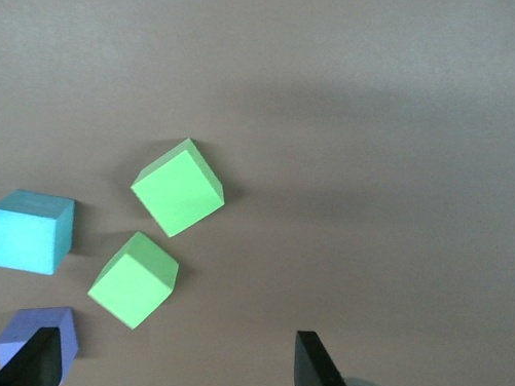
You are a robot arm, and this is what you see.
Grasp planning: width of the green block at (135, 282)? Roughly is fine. 8cm
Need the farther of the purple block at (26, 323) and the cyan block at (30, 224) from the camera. the purple block
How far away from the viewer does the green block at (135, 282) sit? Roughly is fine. 38cm
